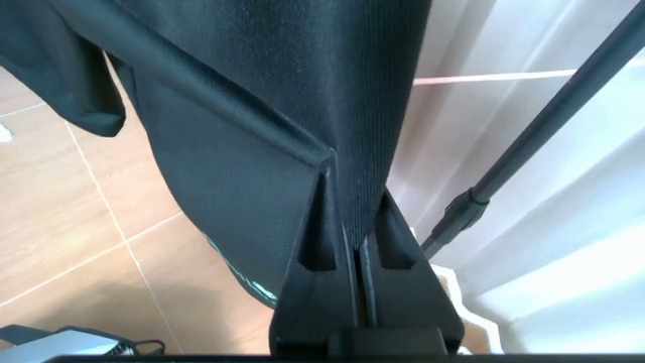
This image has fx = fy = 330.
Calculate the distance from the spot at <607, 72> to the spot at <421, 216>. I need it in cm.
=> around 95.9 cm
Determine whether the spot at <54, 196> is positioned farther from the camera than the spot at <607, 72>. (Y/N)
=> Y
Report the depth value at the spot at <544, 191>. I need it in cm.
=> around 72.3 cm
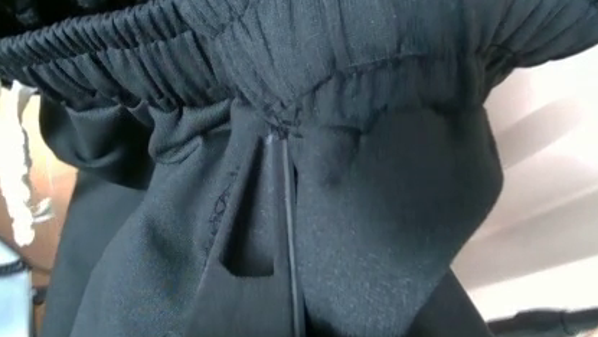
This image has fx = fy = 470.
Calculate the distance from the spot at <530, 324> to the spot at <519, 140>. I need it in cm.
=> around 54.6 cm
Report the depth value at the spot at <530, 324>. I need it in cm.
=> around 46.7 cm
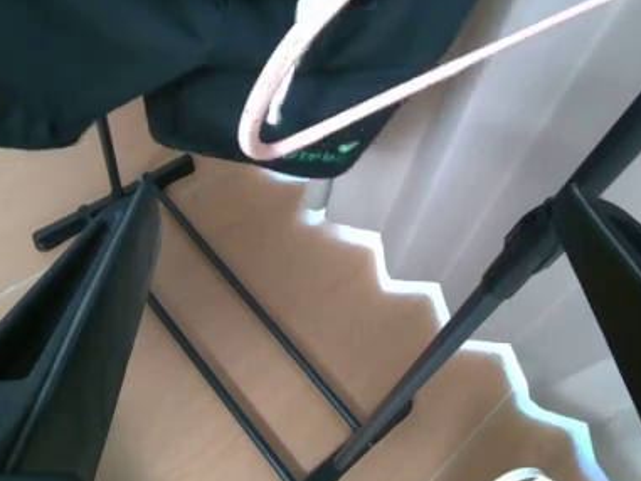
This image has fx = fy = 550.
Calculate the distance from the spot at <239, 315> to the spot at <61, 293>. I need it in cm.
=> around 109.0 cm
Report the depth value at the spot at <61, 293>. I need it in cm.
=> around 11.1 cm
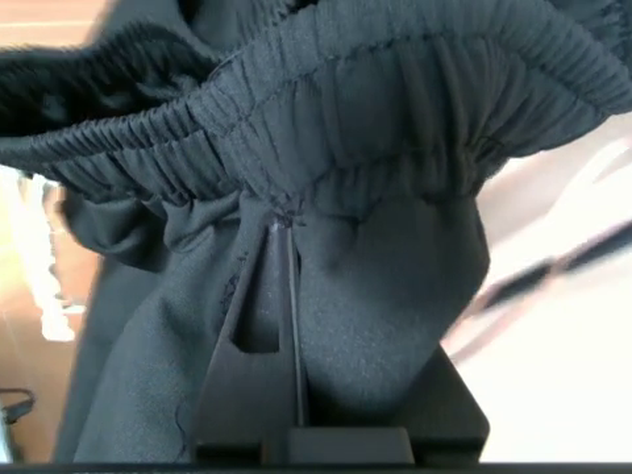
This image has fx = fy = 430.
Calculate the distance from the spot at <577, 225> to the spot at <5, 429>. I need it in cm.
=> around 107.3 cm
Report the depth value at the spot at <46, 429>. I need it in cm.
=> around 90.8 cm
